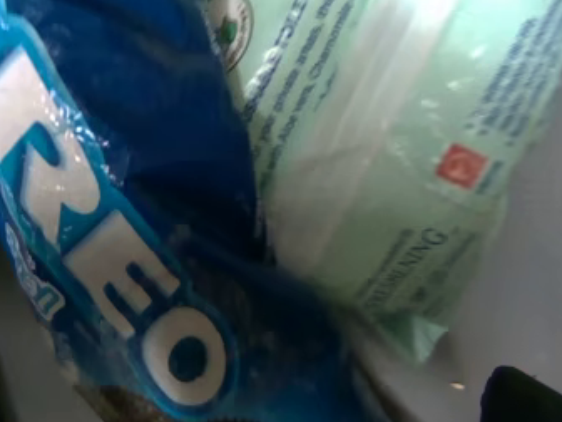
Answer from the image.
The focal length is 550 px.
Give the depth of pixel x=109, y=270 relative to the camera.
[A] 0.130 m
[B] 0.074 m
B
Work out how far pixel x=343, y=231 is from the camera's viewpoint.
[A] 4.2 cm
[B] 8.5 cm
B
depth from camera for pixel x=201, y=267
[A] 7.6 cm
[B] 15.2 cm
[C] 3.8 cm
A
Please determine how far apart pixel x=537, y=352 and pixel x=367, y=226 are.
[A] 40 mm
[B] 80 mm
B
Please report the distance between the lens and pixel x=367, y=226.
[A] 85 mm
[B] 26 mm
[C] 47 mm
A
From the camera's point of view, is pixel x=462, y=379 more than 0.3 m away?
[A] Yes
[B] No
B
